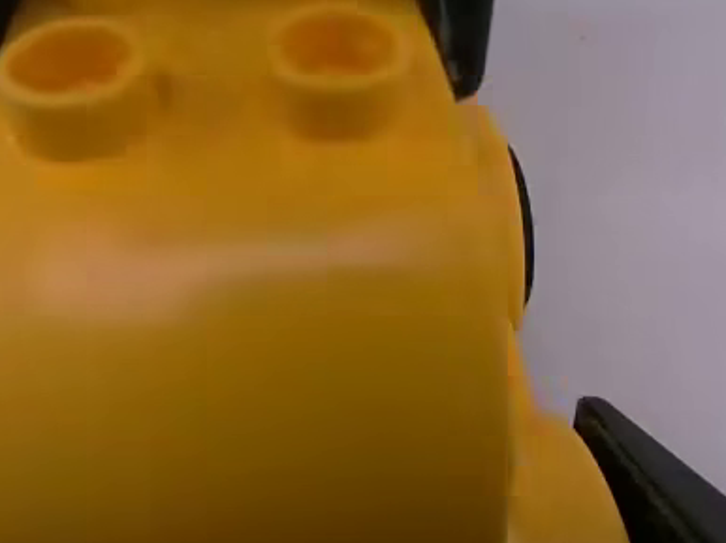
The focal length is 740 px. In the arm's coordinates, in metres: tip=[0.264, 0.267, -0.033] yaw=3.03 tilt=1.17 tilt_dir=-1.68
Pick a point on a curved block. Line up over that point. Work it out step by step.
Curved block: pixel (217, 412)
Going straight down, the gripper lands at: (335, 444)
Gap right in the image ≈ -0.006 m
Gap up in the image ≈ -0.018 m (measured parallel to the ground, though from here the point appears above the landing spot)
Image right, in the arm's axes = (cos(yaw), sin(yaw)) = (cos(3.03), sin(3.03)) = (-0.994, 0.111)
Image up, in the arm's axes = (-sin(yaw), cos(yaw)) = (-0.111, -0.994)
Move = gap right × image right + gap up × image up = -0.006 × (-0.994, 0.111) + (-0.018) × (-0.111, -0.994) = (0.008, 0.017) m
New position = tip + move = (0.264, 0.267) + (0.008, 0.017) = (0.272, 0.284) m
Length of the move = √(0.008² + 0.017²) = 0.019 m
Lined up before the move (within 0.02 m)? 0.019 < 0.02, so yes
